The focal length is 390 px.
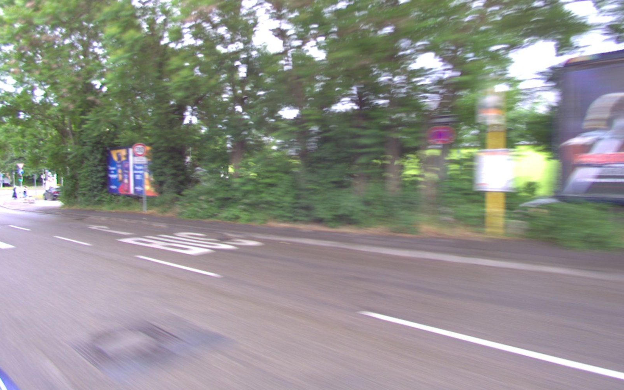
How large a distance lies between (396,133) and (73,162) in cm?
2324

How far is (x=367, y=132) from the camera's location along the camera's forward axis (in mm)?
10802

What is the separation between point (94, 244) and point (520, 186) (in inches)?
422

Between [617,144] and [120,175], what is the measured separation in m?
22.9

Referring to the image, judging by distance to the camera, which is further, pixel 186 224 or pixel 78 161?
pixel 78 161

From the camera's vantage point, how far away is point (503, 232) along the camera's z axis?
27.8 feet

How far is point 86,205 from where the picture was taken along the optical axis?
24.0 meters

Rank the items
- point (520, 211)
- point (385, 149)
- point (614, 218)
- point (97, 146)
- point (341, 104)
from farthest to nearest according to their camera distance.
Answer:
point (97, 146) > point (341, 104) > point (385, 149) > point (520, 211) > point (614, 218)

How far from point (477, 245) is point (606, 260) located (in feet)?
6.76

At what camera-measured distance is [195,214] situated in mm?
15025

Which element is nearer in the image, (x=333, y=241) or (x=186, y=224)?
(x=333, y=241)

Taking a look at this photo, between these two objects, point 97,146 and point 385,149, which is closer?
point 385,149

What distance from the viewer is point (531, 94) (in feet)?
31.1

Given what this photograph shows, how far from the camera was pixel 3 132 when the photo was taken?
75.8 ft

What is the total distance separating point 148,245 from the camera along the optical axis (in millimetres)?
10298

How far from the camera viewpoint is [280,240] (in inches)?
399

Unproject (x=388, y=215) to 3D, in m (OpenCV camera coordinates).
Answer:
(1.99, 0.52, 10.17)

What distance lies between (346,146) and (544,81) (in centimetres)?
510

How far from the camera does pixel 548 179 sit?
8.91 metres

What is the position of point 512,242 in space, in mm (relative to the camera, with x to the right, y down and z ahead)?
(3988, 912, 7834)

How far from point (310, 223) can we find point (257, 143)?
23.7 feet

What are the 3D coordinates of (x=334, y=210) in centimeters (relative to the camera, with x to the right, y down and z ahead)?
(61, 40, 1077)

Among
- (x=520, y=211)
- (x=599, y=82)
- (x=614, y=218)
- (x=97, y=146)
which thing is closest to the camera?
(x=614, y=218)
